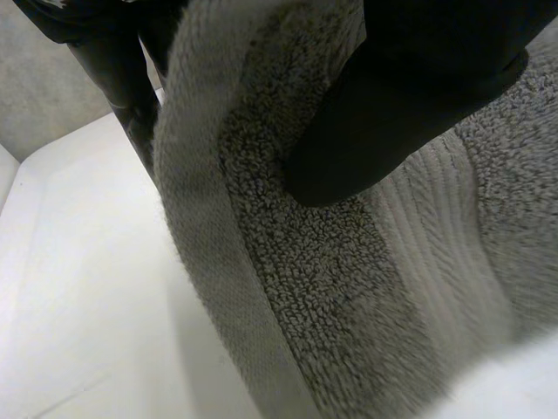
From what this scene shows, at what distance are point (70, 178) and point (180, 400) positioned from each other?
1.291 feet

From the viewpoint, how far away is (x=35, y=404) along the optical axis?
0.794ft

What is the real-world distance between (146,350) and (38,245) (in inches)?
9.05

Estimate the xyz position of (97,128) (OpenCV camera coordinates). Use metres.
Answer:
(-0.320, -0.147, 0.596)

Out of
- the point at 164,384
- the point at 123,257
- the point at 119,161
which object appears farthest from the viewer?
the point at 119,161

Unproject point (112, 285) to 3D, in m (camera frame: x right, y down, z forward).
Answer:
(-0.149, 0.065, 0.303)

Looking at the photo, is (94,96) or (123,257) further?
(94,96)

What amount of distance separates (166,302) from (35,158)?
1.598 ft

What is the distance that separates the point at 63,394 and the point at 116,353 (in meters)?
0.042

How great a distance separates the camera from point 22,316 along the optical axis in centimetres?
30.8

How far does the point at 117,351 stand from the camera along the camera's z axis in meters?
0.254

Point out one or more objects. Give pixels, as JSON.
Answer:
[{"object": "terry cloth", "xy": [331, 279]}]

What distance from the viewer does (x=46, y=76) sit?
57.1cm

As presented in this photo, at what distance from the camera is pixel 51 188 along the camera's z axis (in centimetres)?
48.2

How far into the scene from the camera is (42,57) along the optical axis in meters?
0.555

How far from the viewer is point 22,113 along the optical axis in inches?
22.98

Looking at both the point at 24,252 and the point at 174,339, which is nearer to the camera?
the point at 174,339

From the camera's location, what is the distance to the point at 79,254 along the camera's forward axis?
34.9cm
